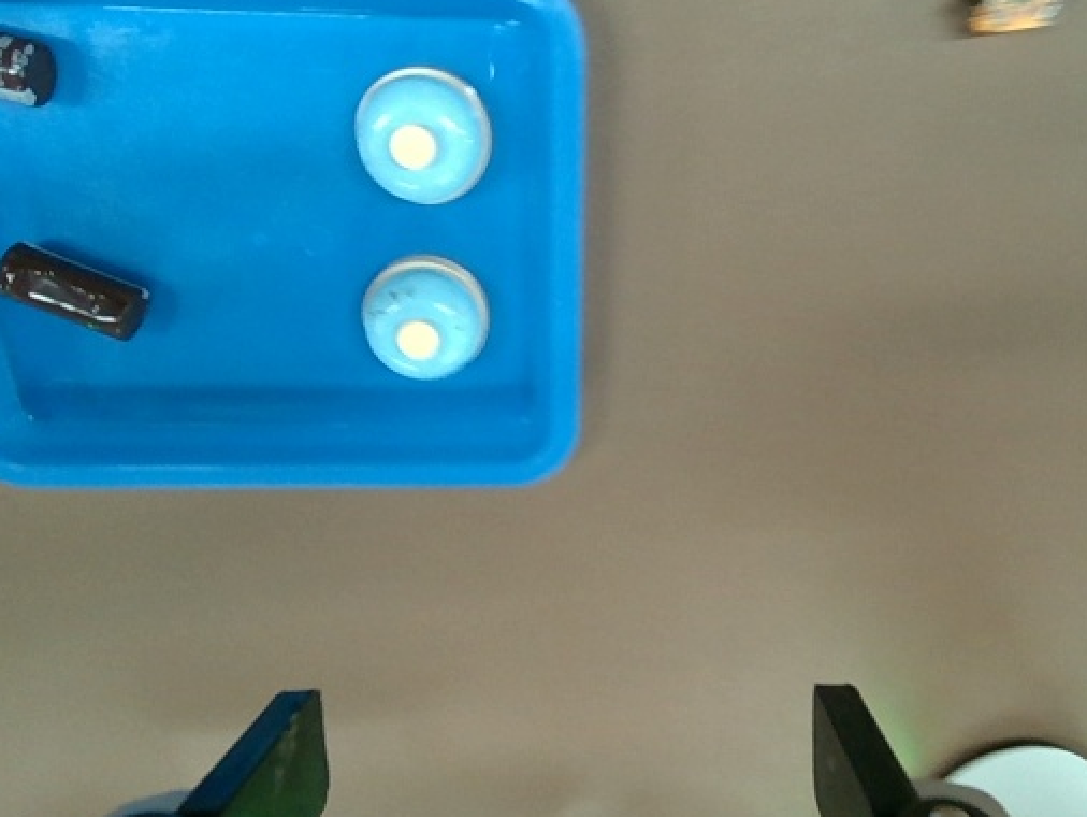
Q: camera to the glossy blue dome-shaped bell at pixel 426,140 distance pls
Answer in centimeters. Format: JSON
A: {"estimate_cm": 37.3}
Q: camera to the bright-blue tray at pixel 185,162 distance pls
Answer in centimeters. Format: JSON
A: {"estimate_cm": 41.3}
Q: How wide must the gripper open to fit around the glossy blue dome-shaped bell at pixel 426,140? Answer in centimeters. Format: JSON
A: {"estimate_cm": 6.0}
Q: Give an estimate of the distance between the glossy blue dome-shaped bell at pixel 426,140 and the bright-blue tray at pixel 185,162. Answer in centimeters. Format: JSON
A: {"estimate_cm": 13.6}
